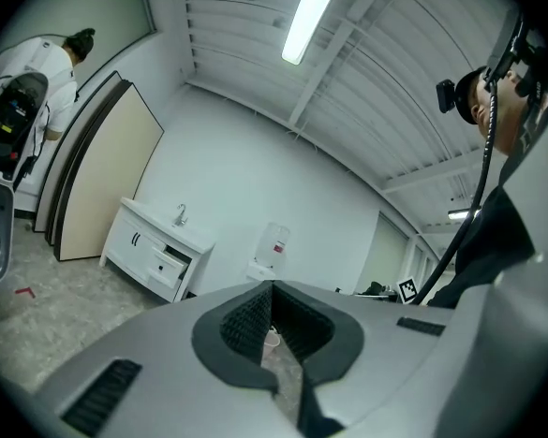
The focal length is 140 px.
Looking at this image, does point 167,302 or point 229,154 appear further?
point 229,154

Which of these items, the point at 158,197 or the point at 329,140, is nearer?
the point at 158,197

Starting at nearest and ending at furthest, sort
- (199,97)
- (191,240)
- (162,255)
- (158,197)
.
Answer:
(162,255) < (191,240) < (158,197) < (199,97)

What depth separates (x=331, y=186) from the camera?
2.08 meters

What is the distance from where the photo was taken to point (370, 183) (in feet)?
6.88

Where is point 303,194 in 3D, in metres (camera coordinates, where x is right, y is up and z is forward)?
(0.424, 0.350, 1.954)

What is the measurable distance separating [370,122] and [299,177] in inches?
47.56

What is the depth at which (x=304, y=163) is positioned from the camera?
199.7cm

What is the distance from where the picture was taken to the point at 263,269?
1340 millimetres

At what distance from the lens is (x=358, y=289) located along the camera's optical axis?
218.6 cm

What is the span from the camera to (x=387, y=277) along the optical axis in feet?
8.04

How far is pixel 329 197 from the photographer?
2.05 metres

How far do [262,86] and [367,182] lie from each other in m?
2.20

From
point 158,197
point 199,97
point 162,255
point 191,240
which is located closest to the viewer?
point 162,255

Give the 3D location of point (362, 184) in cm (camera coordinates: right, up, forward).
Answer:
(159.8, 60.3, 225.8)

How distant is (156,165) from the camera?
1489 mm

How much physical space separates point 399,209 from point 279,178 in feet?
7.94

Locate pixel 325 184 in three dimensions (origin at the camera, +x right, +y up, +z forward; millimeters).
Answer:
(788, 520, 2054)

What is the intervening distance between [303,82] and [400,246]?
3.72m

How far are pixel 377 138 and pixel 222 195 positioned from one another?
2195 millimetres

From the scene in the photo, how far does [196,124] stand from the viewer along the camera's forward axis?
164.3 centimetres

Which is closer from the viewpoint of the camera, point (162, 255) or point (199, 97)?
point (162, 255)

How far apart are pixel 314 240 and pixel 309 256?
0.23 m
